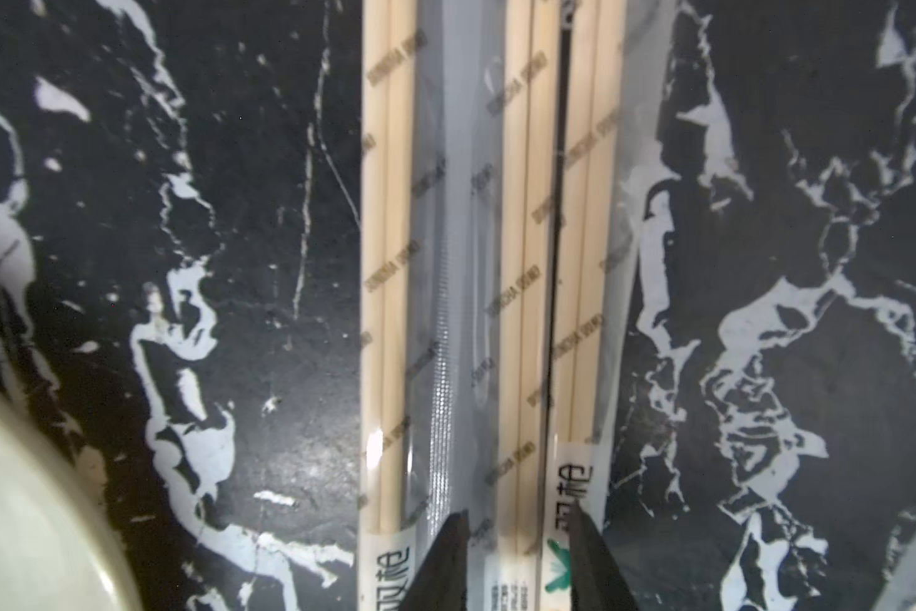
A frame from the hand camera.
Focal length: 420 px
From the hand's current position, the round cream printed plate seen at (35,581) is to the left.
